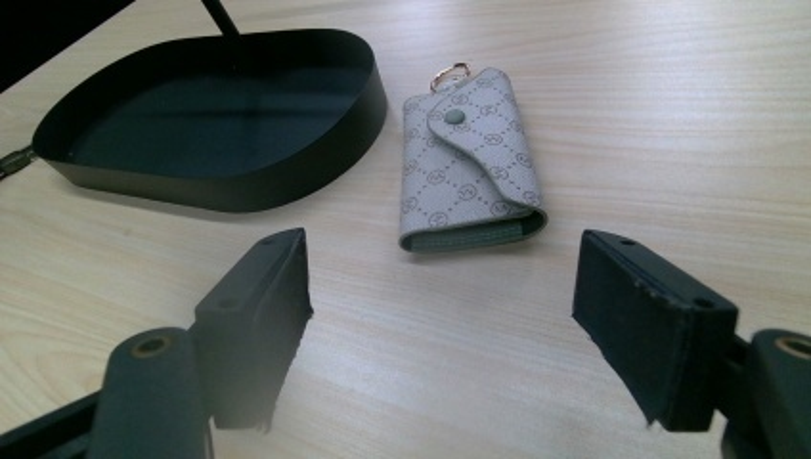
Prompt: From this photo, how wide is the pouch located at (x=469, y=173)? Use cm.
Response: Approximately 6.3 centimetres.

